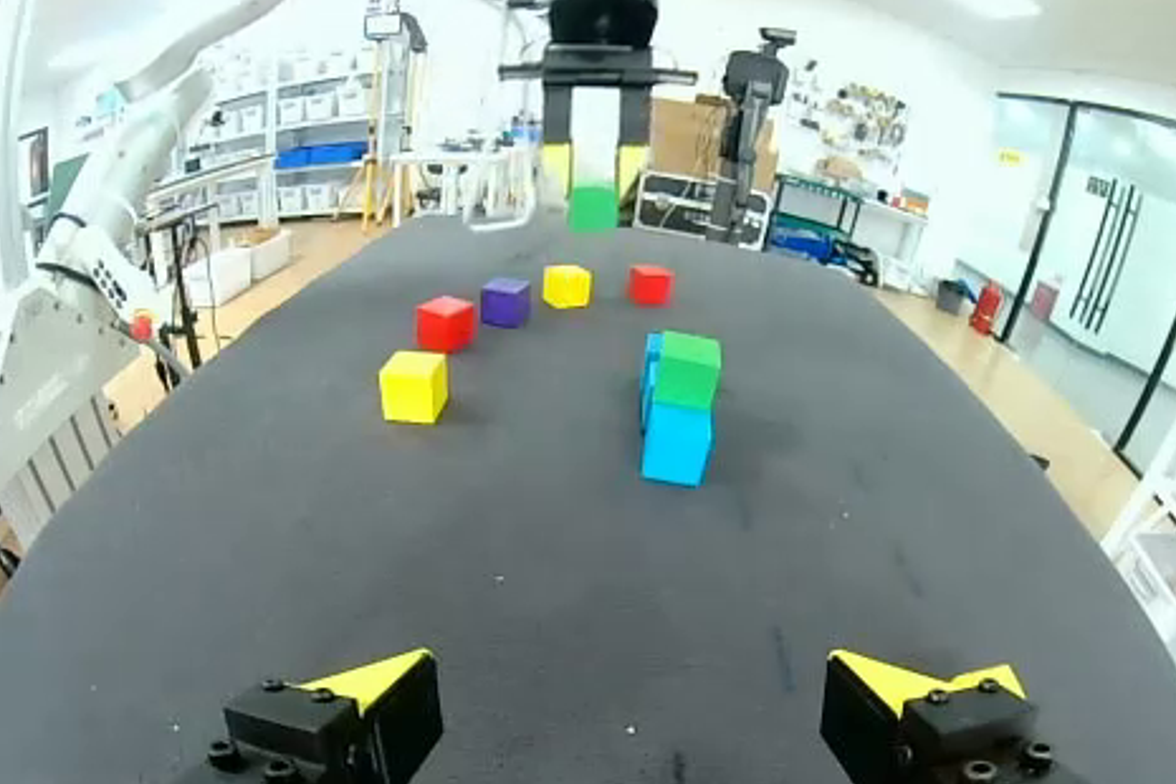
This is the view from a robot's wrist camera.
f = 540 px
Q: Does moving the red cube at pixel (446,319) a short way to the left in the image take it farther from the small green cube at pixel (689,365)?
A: yes
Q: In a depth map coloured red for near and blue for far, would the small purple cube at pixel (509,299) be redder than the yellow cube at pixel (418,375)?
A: no
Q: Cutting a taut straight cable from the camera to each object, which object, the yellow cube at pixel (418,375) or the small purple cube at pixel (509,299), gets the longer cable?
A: the small purple cube
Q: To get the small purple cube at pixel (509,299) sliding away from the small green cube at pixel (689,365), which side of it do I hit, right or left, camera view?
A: right
